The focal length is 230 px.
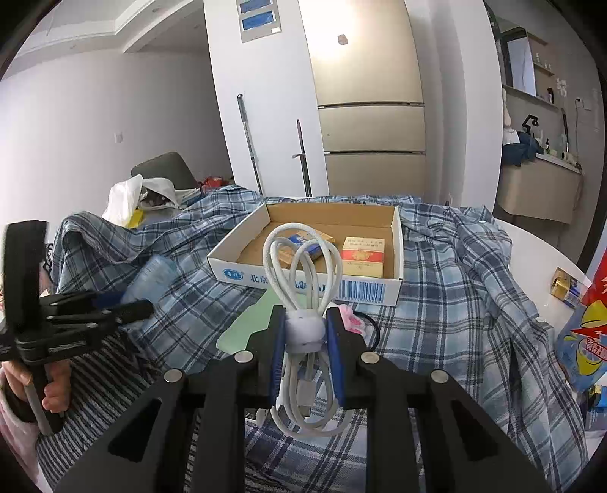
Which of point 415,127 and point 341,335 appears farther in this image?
point 415,127

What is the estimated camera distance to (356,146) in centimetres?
105.9

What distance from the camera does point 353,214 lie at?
38.7 centimetres

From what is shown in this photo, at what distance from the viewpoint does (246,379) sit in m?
0.07

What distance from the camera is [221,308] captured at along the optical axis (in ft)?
0.88

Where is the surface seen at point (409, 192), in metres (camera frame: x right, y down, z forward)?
(0.559, -0.318, 1.099)

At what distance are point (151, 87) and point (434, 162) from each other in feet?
10.54

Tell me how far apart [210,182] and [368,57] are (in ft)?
8.65

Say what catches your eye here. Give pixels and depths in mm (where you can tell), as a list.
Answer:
- checked shirt (455, 296): 232 mm
- flat card (247, 325): 211 mm
- cardboard tray (397, 242)
- coiled cable (303, 273)
- plastic bag (125, 200): 416 mm

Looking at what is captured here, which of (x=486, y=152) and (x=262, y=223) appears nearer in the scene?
(x=262, y=223)

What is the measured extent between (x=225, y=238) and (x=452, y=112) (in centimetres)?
149.1

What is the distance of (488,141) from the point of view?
0.84 metres

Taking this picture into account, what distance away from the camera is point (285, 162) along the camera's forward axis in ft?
5.67

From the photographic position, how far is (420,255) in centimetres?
30.7

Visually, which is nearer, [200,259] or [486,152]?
[200,259]

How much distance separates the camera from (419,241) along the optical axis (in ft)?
1.10

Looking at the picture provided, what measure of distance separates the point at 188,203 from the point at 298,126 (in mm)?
937

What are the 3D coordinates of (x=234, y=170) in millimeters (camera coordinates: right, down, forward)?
(-592, -725, 1882)
